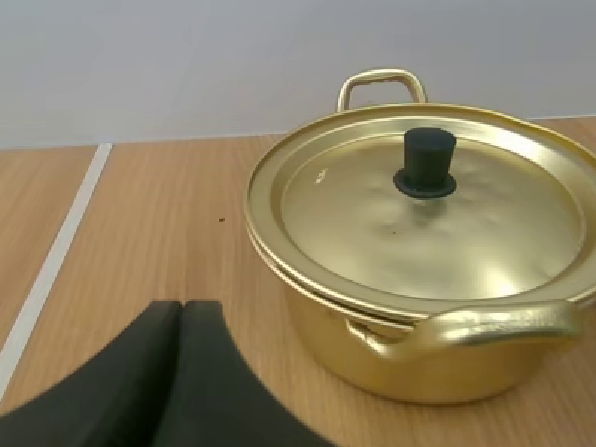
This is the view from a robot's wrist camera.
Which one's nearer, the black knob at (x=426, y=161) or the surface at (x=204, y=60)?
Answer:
the black knob at (x=426, y=161)
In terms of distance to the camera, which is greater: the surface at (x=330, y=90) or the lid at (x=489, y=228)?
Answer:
the surface at (x=330, y=90)
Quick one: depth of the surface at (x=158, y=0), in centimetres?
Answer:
40.4 cm
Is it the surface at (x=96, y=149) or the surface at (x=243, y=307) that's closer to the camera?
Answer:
the surface at (x=243, y=307)
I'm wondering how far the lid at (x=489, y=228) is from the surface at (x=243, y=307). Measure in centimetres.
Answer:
13.7 cm
